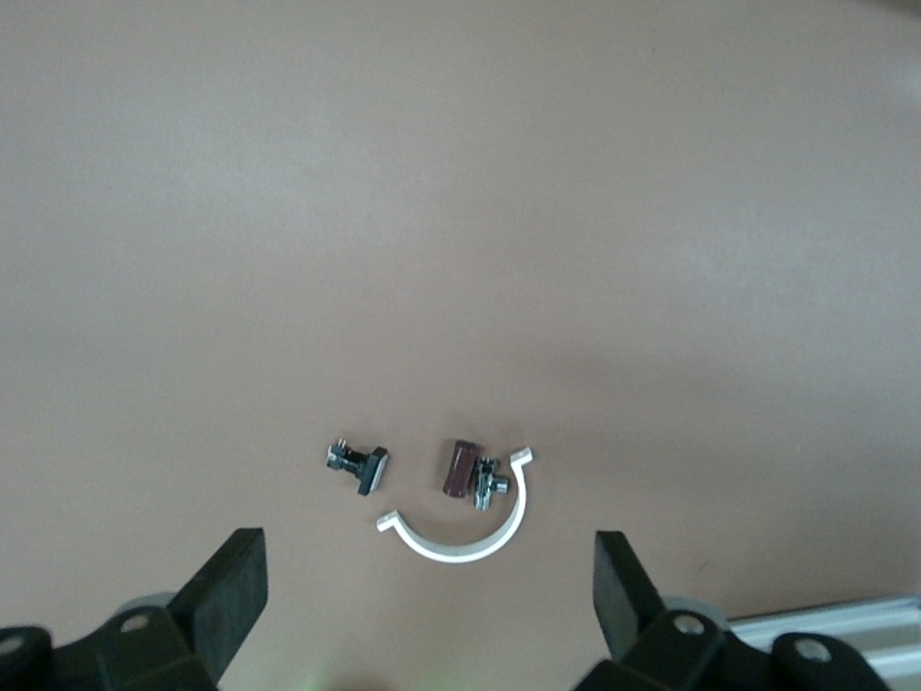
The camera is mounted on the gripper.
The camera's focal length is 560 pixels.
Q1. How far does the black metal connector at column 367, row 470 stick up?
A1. 2.4 cm

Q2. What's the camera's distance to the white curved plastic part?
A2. 66.0 cm

